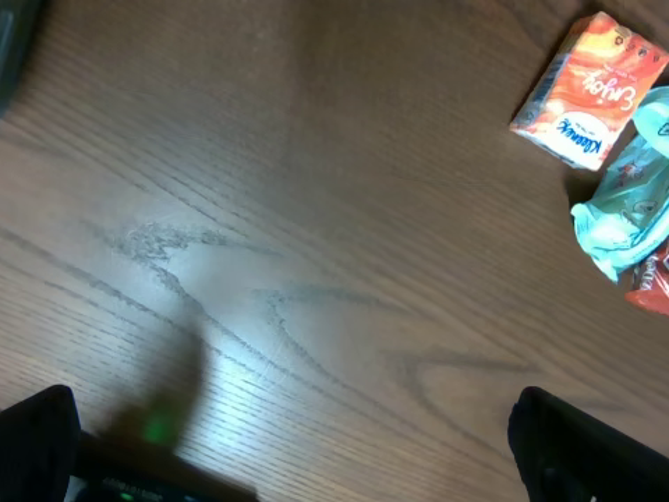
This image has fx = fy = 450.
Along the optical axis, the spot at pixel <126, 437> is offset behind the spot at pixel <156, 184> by 4.9 cm.
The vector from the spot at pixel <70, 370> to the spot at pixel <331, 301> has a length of 19.7 cm.
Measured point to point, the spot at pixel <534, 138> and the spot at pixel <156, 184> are 23.5 cm apart.
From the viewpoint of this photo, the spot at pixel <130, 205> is 28.6 cm away.
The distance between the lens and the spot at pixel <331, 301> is 32.1 cm.
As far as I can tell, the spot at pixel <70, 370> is 31.3 cm from the camera.
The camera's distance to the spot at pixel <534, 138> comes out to 28.0 cm.
